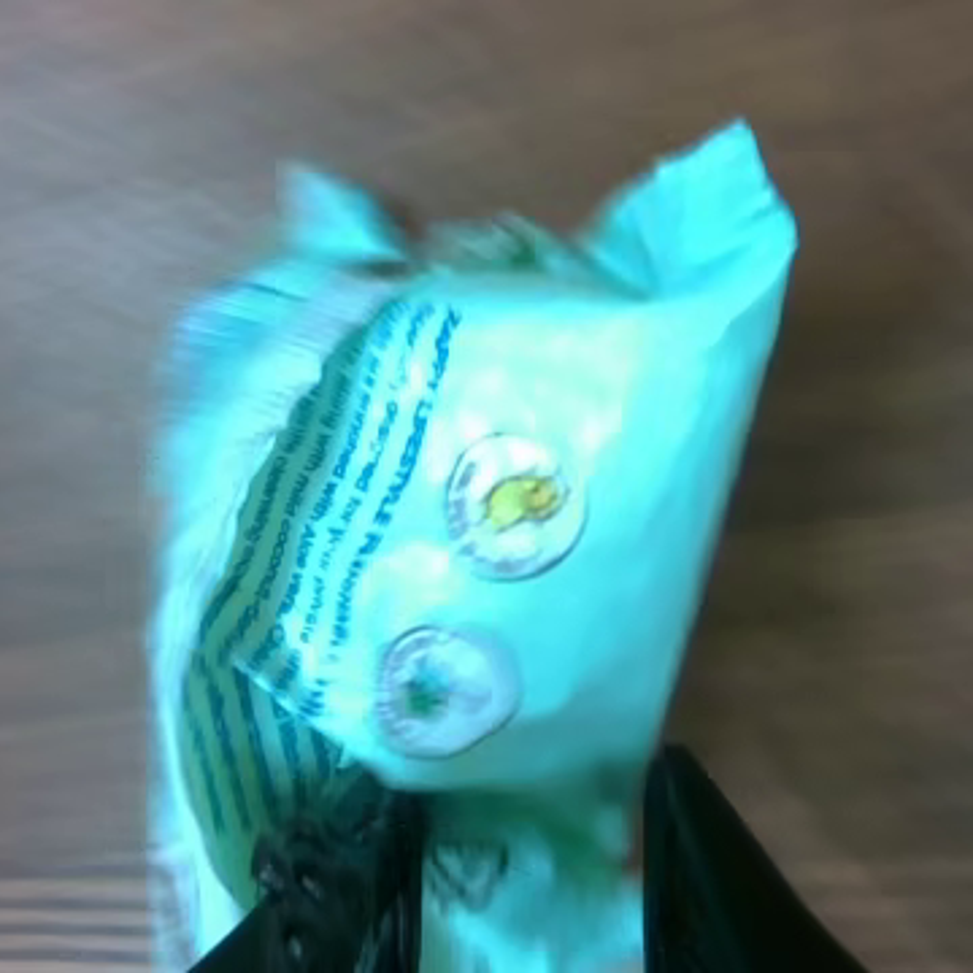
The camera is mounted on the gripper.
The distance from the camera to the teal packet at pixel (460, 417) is 83 millimetres.
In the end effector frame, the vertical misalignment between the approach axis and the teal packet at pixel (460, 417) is 42 millimetres up.
